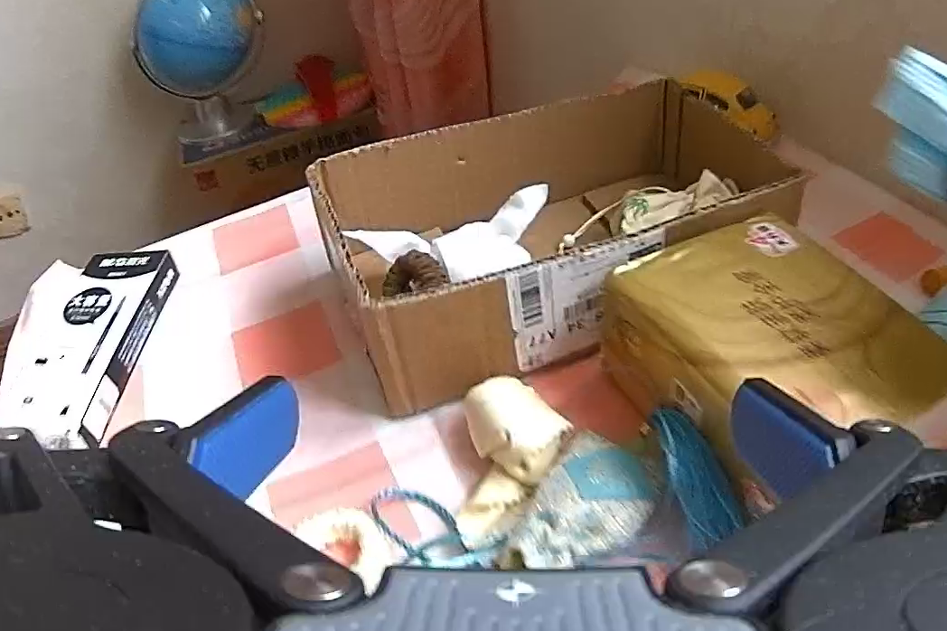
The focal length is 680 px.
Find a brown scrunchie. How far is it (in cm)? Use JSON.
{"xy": [415, 268], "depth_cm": 32.5}
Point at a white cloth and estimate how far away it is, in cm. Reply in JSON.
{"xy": [487, 237], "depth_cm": 34.3}
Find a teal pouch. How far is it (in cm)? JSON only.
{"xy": [595, 499], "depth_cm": 22.8}
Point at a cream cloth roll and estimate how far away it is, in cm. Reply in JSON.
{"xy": [514, 427], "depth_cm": 25.4}
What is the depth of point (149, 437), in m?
0.089
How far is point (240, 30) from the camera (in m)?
0.970
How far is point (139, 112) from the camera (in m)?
1.096
